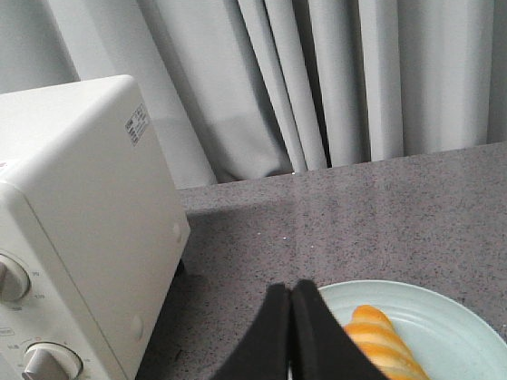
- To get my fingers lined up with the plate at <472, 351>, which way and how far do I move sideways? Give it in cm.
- Probably 13.3 cm to the right.
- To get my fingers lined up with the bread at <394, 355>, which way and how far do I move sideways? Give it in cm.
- Probably 6.9 cm to the right.
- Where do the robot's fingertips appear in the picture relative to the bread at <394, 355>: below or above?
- The robot's fingertips appear above the bread at <394, 355> in the picture.
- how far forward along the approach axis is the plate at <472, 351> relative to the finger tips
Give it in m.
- Looks like 0.167 m.
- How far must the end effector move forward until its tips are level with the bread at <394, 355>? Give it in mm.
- 142 mm more.
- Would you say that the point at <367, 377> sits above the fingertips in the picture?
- No.
